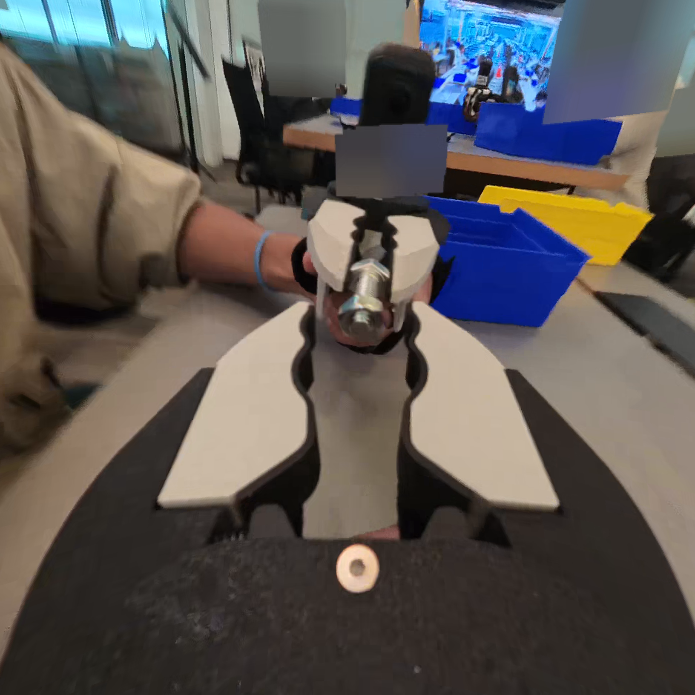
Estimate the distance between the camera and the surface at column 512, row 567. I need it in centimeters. about 5.0 centimetres
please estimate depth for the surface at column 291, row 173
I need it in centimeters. about 204.1 centimetres
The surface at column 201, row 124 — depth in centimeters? about 408.1 centimetres
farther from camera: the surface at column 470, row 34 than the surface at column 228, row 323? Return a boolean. true
